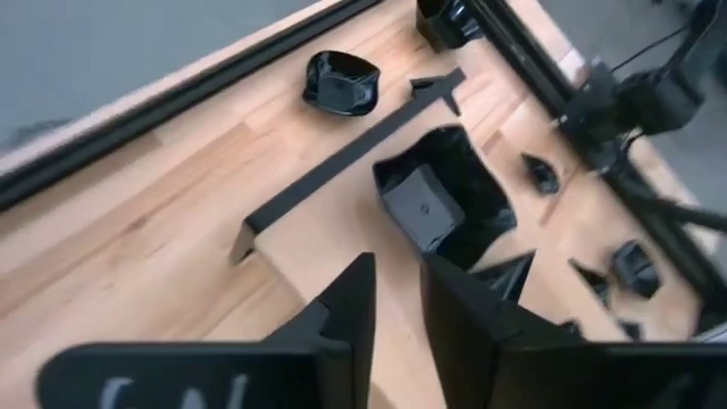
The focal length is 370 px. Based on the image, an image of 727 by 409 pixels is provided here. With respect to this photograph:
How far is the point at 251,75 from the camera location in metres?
0.397

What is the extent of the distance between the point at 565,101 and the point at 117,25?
1.271 m

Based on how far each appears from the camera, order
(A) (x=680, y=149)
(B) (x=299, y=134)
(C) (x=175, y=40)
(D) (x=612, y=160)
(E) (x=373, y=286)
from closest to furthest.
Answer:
(E) (x=373, y=286) → (B) (x=299, y=134) → (D) (x=612, y=160) → (C) (x=175, y=40) → (A) (x=680, y=149)

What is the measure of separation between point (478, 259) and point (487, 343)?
0.197m

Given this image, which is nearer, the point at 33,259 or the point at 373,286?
the point at 373,286

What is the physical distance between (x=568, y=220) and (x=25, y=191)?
0.630 meters

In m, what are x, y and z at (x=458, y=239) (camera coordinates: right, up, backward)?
(0.062, -0.021, -0.248)

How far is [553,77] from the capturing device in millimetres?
605

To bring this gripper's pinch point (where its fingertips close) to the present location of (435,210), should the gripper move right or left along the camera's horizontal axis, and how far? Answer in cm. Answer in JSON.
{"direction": "right", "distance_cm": 3.6}

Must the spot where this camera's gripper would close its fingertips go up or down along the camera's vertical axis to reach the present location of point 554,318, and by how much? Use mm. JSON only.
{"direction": "down", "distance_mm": 67}

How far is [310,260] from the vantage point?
0.741 ft

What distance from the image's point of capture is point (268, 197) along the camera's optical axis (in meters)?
0.372

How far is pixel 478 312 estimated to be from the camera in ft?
0.225

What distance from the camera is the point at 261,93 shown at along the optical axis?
397 mm

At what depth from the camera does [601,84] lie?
2.074 ft

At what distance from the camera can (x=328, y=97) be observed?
1.338 ft

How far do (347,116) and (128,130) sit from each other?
0.213 m

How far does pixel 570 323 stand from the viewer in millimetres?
286

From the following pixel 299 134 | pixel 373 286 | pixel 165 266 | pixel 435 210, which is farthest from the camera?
pixel 299 134

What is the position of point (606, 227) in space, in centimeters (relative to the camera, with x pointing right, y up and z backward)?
(38.2, -3.1, -58.2)

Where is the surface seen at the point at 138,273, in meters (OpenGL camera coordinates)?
(-0.194, -0.055, -0.309)

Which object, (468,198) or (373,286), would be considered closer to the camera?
(373,286)

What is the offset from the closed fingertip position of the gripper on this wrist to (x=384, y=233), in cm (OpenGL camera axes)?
(0.2, 0.2, -14.0)

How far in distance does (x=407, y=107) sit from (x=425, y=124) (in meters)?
0.035

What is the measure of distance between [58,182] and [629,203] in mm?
757

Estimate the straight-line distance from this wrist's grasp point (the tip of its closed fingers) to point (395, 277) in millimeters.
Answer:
138

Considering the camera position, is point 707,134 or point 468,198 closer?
point 468,198
